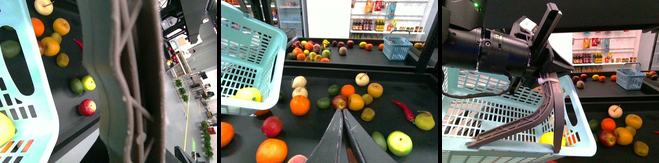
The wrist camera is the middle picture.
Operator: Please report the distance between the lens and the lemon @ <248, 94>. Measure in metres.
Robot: 0.378 metres
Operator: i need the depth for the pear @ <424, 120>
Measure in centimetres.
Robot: 56.9 centimetres
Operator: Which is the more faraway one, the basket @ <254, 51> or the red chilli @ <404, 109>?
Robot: the red chilli
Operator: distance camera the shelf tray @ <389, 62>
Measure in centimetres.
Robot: 127.1 centimetres
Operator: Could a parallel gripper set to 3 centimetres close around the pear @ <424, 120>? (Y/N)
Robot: N
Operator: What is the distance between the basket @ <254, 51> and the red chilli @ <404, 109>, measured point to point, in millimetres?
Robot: 721 millimetres
